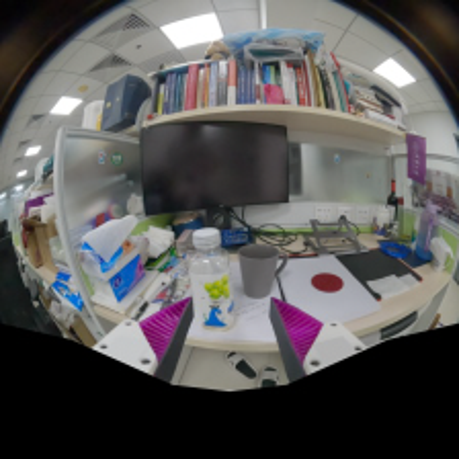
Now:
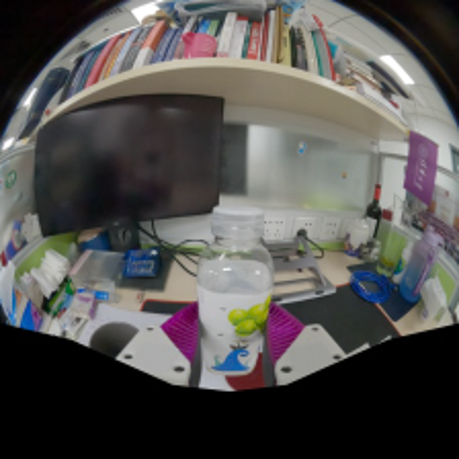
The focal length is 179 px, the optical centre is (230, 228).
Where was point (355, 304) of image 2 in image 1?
[382, 259]
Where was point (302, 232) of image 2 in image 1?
[343, 217]
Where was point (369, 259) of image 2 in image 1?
[392, 235]
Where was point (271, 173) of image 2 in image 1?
[318, 176]
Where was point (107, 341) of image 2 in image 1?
hidden
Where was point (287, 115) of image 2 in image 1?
[324, 135]
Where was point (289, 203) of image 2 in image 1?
[332, 198]
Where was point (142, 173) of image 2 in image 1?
[238, 174]
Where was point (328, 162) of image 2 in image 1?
[356, 167]
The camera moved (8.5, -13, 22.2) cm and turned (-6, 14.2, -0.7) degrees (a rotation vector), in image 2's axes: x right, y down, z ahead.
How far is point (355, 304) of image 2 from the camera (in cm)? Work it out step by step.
Match in image 1: (382, 259)
Lens distortion: too large to triangulate
Depth ≈ 33.1 cm
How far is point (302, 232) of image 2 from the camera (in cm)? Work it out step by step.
Match in image 1: (343, 217)
Lens distortion: too large to triangulate
Depth ≈ 55.1 cm
